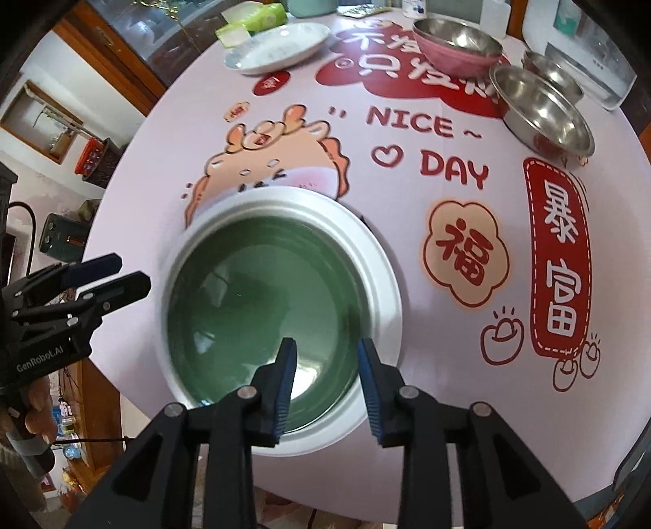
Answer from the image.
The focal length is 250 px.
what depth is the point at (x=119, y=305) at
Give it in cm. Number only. 11.0
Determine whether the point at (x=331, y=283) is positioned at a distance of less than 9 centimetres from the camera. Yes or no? no
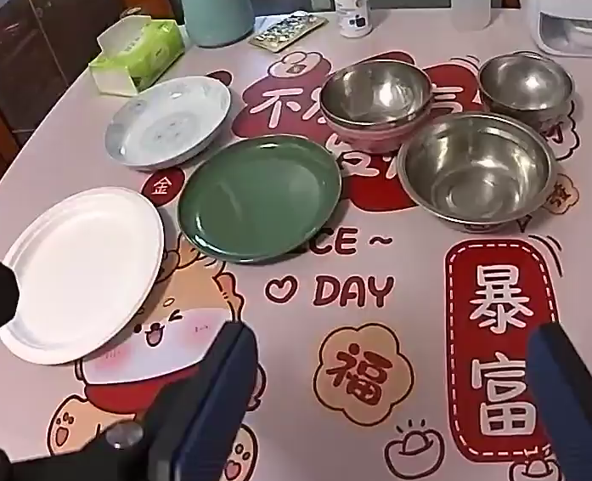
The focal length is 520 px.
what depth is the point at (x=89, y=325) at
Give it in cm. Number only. 49.4
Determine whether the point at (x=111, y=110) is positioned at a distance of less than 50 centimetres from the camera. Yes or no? no
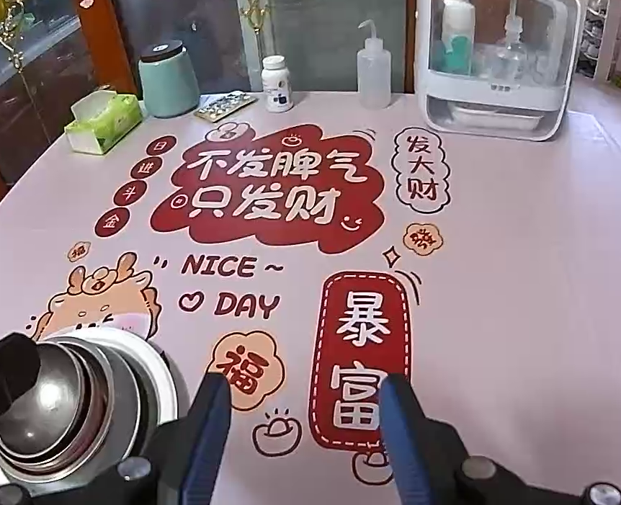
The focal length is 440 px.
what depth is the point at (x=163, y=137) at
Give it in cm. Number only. 76.0
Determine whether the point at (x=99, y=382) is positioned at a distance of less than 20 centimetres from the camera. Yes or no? no
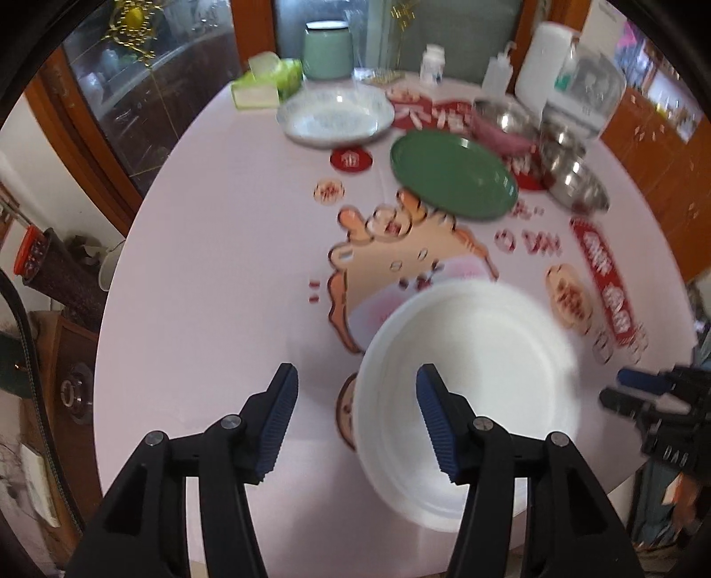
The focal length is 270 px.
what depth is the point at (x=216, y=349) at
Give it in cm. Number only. 22.3
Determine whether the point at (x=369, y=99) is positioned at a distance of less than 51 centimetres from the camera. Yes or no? yes
